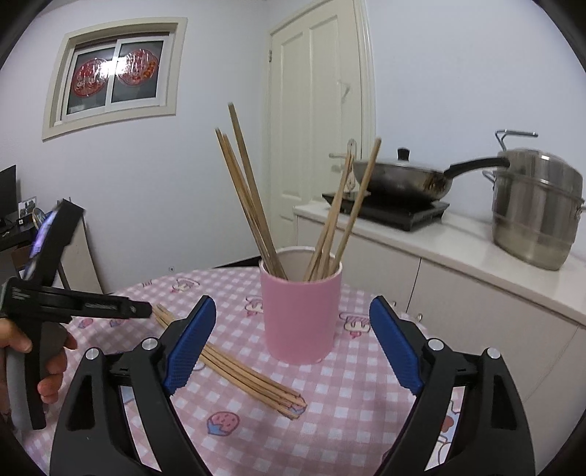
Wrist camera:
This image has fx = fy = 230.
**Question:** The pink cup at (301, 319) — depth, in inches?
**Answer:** 7.7 in.

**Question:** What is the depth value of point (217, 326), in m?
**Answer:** 0.273 m.

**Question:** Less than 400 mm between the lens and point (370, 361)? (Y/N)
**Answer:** Y.

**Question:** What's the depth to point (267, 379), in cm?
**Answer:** 19.6 cm.

